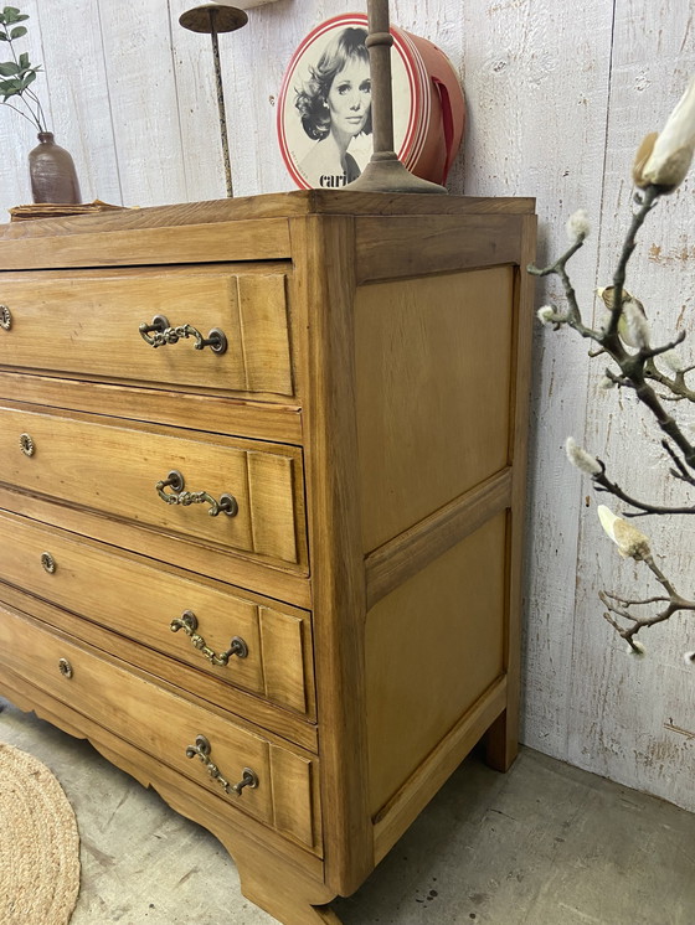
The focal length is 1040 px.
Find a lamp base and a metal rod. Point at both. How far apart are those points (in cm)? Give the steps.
Lamp base: at (391, 177), depth ≈ 141.3 cm
Metal rod: at (221, 104), depth ≈ 168.0 cm
Offset in the image plane ≈ 32.5 cm
Depth offset = 168.0 − 141.3 = 26.7 cm
Distance = √(offset in the image plane² + depth offset²) = √(32.5² + 26.7²) = 42.1 cm
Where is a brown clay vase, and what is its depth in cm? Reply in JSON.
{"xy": [52, 172], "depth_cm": 191.3}
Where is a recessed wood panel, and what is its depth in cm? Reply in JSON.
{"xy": [432, 654], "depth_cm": 152.5}
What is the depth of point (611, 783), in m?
1.774
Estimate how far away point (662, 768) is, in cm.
171.6
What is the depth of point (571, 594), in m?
1.743
